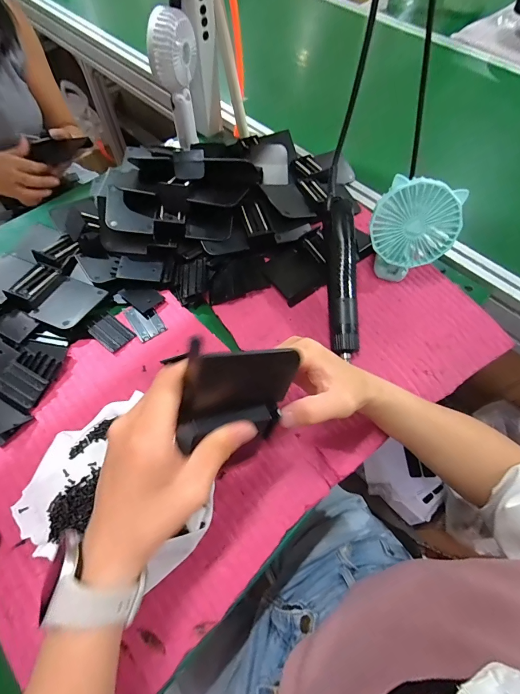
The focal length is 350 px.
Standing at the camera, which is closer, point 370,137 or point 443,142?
point 443,142

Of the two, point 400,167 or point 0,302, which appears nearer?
point 0,302

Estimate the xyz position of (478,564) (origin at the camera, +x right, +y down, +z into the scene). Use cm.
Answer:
(16.2, 16.1, 25.6)

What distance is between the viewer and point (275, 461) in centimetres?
36.0

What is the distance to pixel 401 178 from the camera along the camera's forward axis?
1.291 ft

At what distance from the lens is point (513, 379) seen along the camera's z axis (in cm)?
84.8

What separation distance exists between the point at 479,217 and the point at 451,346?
95.0 centimetres

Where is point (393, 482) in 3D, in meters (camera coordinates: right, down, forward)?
(0.366, 0.372, 0.947)

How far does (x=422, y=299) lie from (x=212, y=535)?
0.388m

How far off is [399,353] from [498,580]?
9.54 inches

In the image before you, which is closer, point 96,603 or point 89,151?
point 96,603

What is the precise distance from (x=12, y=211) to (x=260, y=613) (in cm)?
91.5

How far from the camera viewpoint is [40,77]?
0.709 meters

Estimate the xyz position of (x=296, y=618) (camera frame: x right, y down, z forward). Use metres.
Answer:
(0.042, 0.317, 0.404)

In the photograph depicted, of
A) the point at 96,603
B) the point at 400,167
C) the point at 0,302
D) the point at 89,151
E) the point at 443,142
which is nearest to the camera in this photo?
the point at 96,603

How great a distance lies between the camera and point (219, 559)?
0.317 meters

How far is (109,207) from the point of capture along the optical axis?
0.448 meters

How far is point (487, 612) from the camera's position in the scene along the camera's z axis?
21.6 centimetres

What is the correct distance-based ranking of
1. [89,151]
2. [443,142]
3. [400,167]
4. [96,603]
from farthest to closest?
[89,151] > [400,167] > [443,142] > [96,603]

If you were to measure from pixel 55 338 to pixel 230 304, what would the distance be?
0.709 feet

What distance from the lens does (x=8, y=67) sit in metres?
0.642

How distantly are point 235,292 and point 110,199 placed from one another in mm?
202

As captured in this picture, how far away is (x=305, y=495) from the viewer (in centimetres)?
34.5
